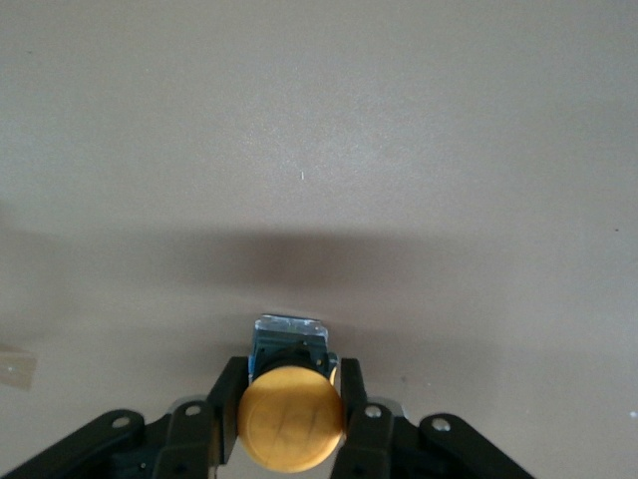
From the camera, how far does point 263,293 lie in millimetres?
210

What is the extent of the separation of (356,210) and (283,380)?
10.2 cm

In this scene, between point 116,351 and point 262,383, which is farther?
point 116,351

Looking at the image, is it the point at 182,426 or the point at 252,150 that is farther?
the point at 252,150

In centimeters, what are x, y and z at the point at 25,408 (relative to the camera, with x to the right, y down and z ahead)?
(-16.8, 9.5, 21.7)

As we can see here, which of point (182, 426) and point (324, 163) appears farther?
point (324, 163)

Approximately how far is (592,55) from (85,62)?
10.35 inches

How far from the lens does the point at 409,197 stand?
0.674 feet

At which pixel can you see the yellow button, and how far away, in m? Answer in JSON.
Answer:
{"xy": [291, 417], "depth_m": 0.133}

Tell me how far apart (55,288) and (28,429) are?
0.08 metres

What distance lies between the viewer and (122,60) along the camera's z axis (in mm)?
198

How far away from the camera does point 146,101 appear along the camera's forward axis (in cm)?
20.0

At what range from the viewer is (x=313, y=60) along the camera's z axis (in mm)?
198

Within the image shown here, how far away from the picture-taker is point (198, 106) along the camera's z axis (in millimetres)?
200

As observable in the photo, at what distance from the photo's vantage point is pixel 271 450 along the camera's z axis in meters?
0.13

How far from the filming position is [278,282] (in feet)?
0.69

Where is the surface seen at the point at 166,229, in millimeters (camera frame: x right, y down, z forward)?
(-83, -6, 207)

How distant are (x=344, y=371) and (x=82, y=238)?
16.0cm
